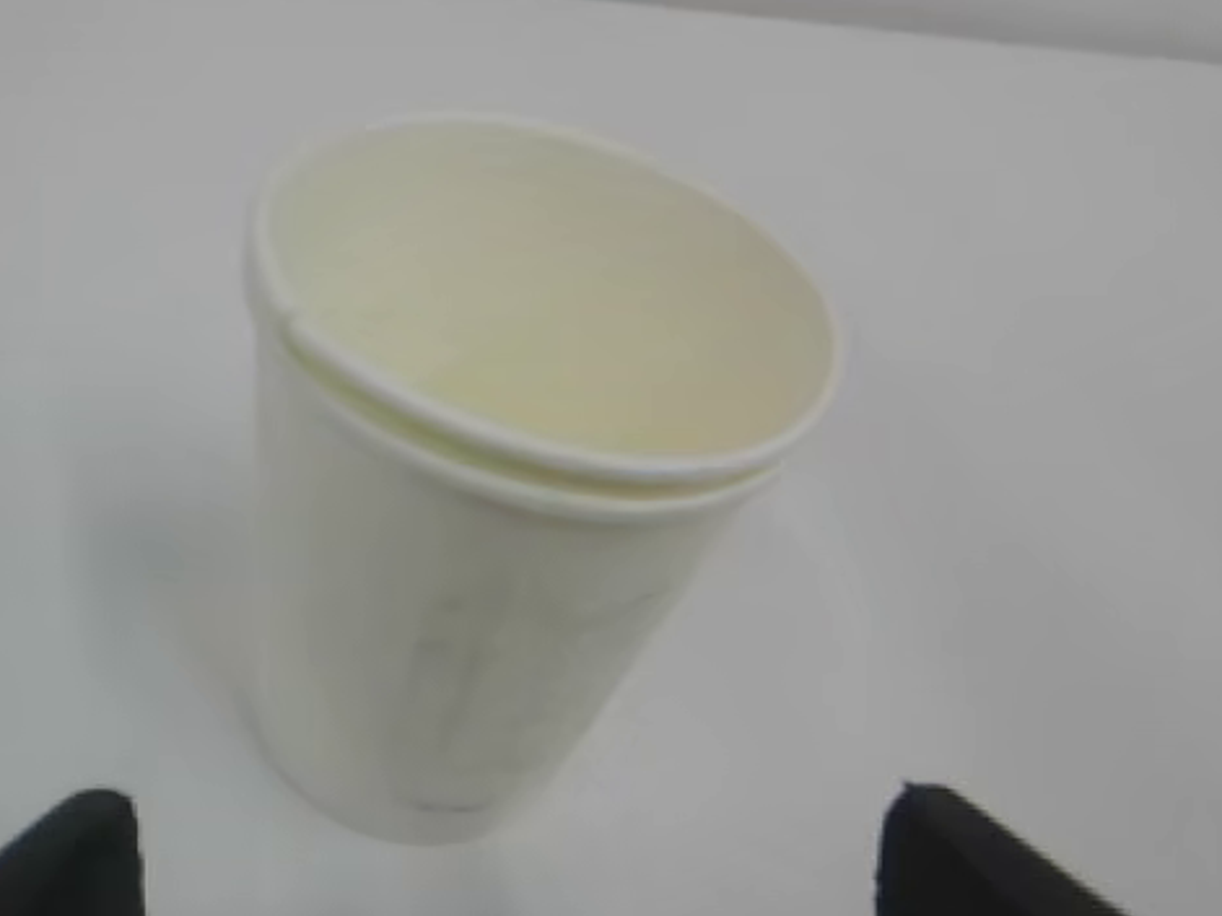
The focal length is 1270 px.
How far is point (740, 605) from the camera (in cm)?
23.8
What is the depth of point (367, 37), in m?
0.372
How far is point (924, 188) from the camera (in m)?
0.391
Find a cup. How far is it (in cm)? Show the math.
Position in the image: (538, 356)
Edge pixels: (254, 691), (645, 163)
Apparent span = sqrt((645 - 254)^2 + (691 - 163)^2) = 657 px
Real span: about 9.3 cm
Distance = focal length * real span / apparent span = 1270 * 9.3 / 657 = 18.0 cm
